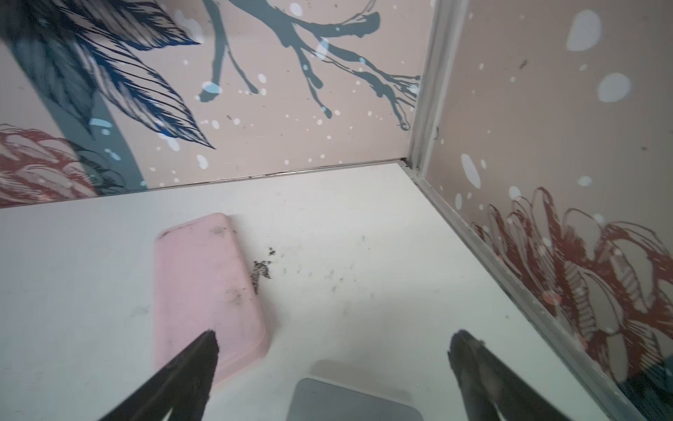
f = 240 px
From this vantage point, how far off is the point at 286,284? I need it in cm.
28.3
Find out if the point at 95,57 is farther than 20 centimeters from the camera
Yes.
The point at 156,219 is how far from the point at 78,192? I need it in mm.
221
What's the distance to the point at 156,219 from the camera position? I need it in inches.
14.6
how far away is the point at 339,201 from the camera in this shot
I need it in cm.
40.7
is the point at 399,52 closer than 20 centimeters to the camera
No.
